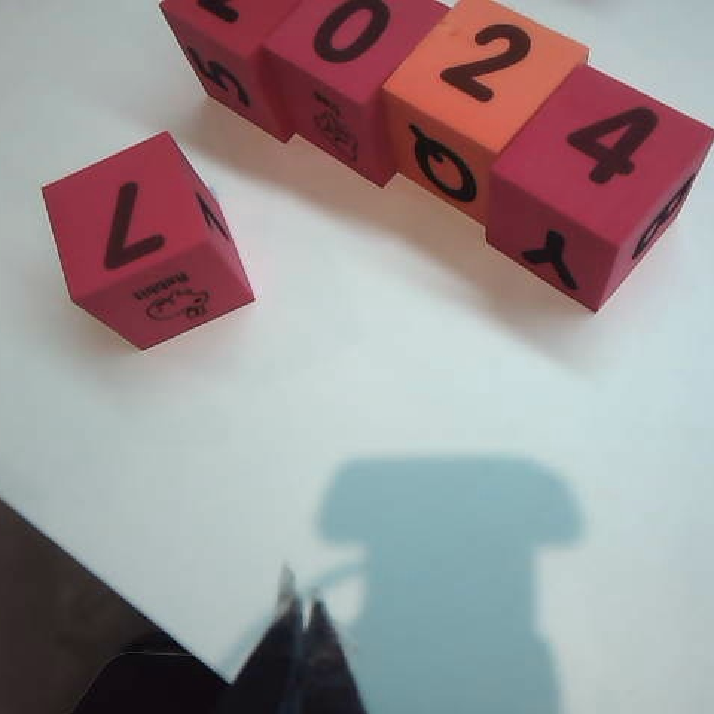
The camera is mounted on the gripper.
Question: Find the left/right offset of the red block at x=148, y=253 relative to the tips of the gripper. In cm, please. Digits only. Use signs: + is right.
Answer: -6.8

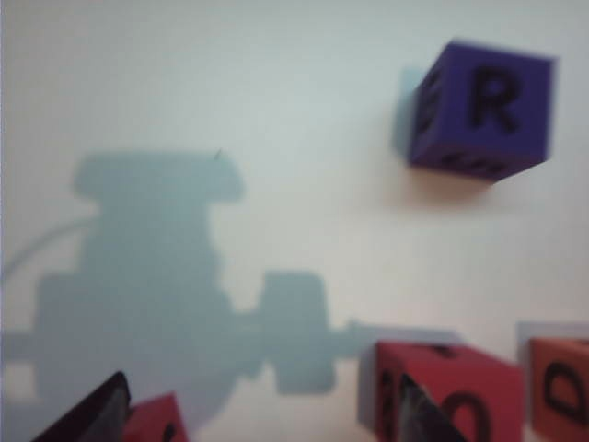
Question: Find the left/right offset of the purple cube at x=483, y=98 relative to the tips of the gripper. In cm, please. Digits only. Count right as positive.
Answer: 8.9

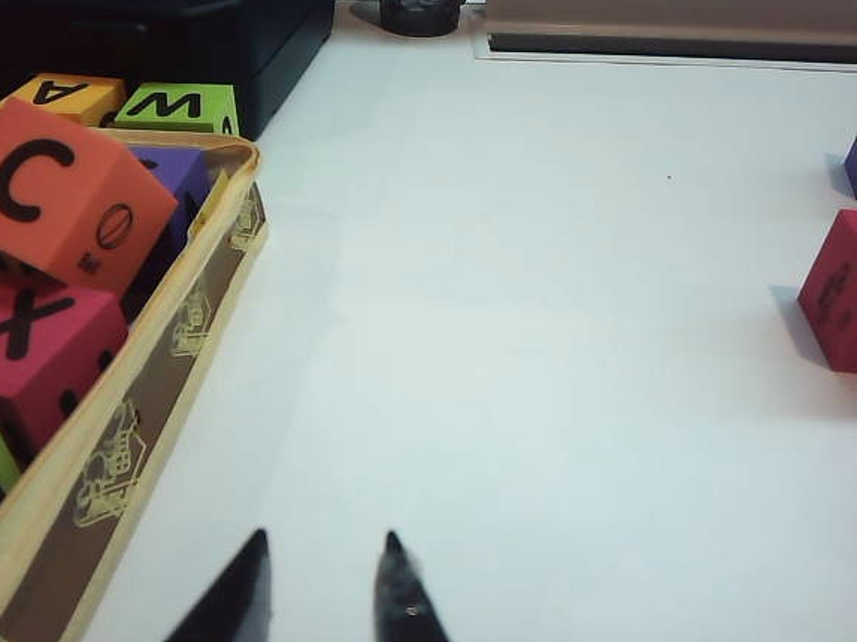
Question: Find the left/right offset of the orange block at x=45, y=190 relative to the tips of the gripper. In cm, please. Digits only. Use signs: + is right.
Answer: -11.0

